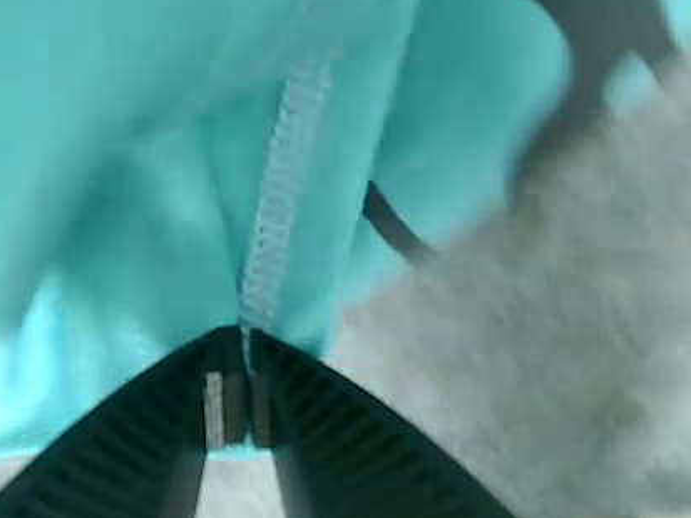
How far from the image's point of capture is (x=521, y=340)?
18.1 cm

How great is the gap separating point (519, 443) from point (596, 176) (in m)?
0.078

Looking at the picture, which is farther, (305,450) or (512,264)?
(512,264)

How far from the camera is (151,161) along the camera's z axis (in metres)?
0.131

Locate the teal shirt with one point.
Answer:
[87, 122]

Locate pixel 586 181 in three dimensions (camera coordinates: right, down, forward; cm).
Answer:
(4.9, -1.6, 15.8)

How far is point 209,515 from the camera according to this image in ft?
0.637

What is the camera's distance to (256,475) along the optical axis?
0.189 metres

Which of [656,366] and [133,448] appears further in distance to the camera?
[656,366]

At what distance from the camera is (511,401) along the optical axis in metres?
0.192

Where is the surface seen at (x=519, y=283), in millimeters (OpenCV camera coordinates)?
(38, 5, 171)

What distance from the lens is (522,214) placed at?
0.160 m

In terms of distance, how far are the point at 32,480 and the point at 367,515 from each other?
0.041 meters

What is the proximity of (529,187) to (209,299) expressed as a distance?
0.224 feet

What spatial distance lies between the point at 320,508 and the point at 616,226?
0.335ft

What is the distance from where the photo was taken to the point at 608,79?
0.468 ft

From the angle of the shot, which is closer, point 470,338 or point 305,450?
point 305,450

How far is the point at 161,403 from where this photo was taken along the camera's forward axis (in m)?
0.109
